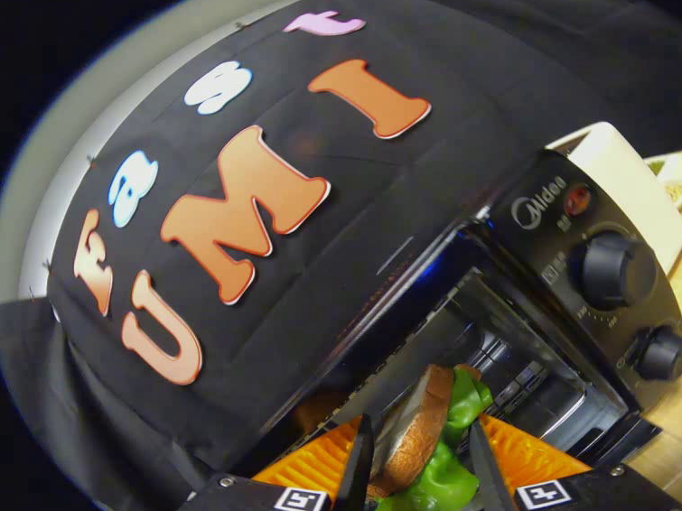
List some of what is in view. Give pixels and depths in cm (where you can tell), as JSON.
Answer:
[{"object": "cream-coloured appliance", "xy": [630, 185], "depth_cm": 13.5}, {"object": "black toaster oven", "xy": [594, 229], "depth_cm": 8.1}, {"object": "small white dish", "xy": [680, 175]}, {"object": "sandwich", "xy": [417, 428], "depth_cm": 9.2}, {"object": "lowered door", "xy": [611, 437], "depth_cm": 7.8}]

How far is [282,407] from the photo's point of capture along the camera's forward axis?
9.4 cm

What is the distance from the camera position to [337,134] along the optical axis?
0.60m

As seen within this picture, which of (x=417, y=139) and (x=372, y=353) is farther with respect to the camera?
(x=417, y=139)

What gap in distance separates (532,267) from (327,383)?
83mm

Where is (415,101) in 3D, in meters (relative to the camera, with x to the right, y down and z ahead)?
(0.138, -0.407, 0.572)

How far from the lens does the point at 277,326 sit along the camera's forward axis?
60.3cm

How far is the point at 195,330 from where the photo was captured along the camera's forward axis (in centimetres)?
64.2

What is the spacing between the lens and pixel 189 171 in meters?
0.66

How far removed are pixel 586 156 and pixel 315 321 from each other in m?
0.55

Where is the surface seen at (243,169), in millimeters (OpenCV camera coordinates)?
(-231, -228, 630)

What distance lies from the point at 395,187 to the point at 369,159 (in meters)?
0.09

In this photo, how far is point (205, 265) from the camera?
0.64 metres

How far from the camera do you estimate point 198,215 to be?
64.6cm

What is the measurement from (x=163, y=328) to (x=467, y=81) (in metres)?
1.02

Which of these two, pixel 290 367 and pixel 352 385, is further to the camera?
pixel 290 367

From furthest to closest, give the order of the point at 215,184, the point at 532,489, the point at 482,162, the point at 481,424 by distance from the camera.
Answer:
the point at 215,184, the point at 482,162, the point at 481,424, the point at 532,489

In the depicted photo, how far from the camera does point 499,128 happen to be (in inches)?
21.13
